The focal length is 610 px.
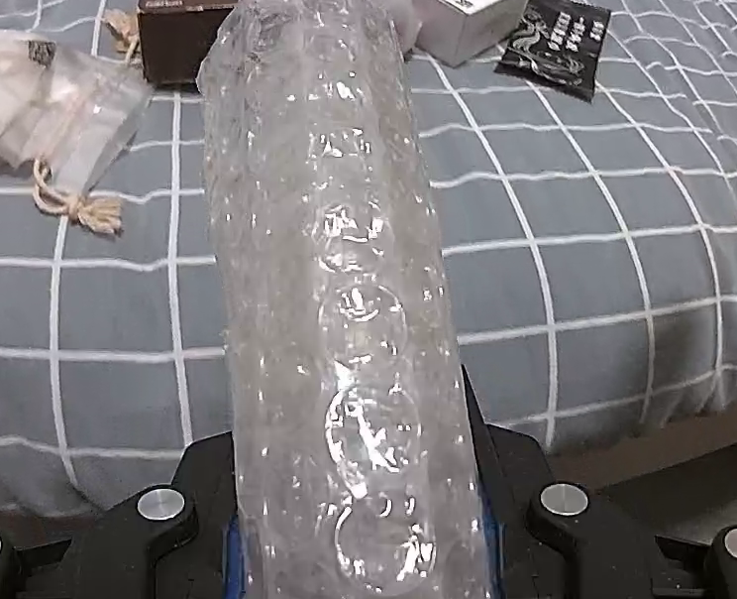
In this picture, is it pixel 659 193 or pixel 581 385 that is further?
pixel 659 193

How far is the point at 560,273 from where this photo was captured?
24.7 centimetres

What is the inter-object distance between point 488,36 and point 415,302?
30.6cm

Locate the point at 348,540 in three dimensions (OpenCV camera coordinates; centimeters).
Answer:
(-0.2, 2.9, 6.9)

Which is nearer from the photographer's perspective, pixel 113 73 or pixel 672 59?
pixel 113 73

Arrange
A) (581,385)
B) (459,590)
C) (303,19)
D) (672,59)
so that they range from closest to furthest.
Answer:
(459,590), (303,19), (581,385), (672,59)

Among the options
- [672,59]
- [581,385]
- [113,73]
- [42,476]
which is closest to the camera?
[42,476]

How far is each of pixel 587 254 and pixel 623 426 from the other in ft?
0.27

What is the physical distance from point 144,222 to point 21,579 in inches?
7.37

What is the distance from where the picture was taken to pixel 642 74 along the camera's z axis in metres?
0.35

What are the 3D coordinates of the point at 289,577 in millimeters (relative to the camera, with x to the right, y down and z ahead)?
(-9, 34, 69)

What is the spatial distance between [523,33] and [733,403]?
259mm

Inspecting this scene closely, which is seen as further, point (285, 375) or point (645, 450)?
point (645, 450)

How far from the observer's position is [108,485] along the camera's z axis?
0.21m

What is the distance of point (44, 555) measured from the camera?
7.2 cm

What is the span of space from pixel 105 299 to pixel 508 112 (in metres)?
0.22

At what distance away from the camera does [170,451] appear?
8.35 inches

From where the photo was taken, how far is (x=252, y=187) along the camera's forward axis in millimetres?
91

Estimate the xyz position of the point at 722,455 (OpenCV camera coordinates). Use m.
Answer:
(0.522, 0.241, 0.774)

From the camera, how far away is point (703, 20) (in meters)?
0.44

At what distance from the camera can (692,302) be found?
0.26 m

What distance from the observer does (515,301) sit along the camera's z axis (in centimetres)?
24.0

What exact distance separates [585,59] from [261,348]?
1.144 ft
